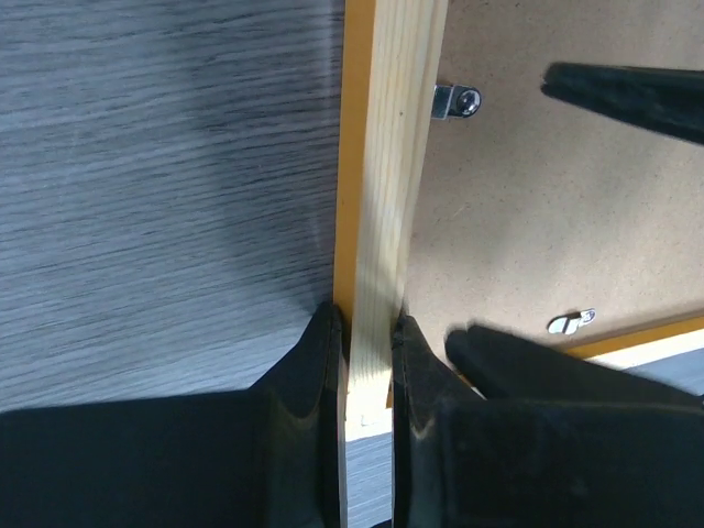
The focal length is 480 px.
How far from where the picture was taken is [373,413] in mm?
160

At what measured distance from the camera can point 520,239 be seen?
0.152 meters

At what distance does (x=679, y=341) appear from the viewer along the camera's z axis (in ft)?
0.678

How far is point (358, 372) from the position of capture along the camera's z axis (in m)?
0.145

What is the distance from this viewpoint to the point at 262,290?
5.46 inches

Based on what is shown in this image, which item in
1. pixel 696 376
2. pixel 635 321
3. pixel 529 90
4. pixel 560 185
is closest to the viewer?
pixel 529 90

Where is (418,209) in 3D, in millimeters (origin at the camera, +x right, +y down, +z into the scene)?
(19, -16, 135)

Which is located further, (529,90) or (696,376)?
(696,376)

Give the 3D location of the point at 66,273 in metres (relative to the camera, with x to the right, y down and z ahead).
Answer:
(-0.068, 0.002, 0.118)

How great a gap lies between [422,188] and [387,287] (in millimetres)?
29

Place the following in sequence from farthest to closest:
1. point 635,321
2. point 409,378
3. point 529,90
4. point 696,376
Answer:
point 696,376 → point 635,321 → point 529,90 → point 409,378

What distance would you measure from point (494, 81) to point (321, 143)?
0.153ft

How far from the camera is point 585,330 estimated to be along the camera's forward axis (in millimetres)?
191

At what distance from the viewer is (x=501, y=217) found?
0.144 meters

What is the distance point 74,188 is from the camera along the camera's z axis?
0.351 feet

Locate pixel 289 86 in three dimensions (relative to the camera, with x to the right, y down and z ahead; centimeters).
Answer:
(-1.4, -4.0, 10.7)

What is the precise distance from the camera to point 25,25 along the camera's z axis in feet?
0.288

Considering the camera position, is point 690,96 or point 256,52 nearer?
point 690,96

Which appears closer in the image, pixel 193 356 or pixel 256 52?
pixel 256 52

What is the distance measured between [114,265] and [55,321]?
0.023 metres

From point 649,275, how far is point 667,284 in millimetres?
15

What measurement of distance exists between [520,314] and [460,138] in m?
0.078

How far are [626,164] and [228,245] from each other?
0.125 m
